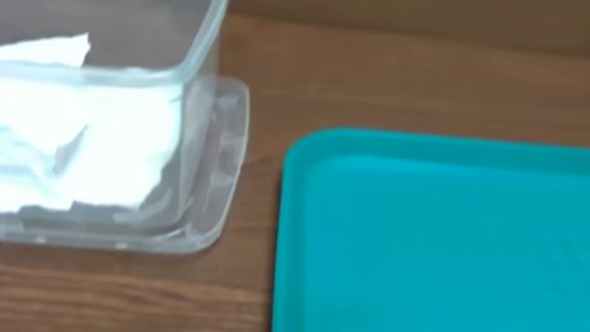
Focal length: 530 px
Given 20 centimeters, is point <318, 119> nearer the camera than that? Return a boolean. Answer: false
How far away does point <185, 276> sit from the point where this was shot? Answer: 27.6 centimeters
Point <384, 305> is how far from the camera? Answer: 26.8 centimeters
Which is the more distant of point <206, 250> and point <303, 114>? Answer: point <303, 114>
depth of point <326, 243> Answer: 30.0 centimeters
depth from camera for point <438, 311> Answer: 26.6 centimeters
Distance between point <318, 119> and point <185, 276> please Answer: 18.5 centimeters
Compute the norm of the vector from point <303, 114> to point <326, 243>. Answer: 14.7 centimeters
